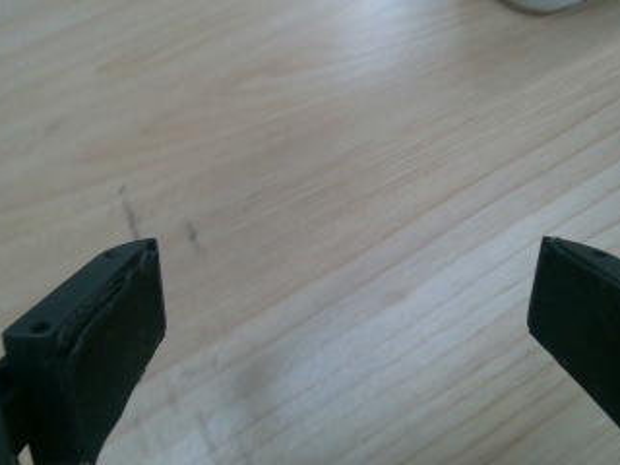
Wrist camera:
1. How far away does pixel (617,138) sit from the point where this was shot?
167 mm
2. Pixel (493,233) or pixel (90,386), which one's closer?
pixel (90,386)
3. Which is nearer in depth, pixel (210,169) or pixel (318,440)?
pixel (318,440)
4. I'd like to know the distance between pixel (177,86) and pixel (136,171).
51 mm
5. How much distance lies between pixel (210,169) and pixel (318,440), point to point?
114 mm
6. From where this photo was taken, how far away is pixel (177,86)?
205 mm
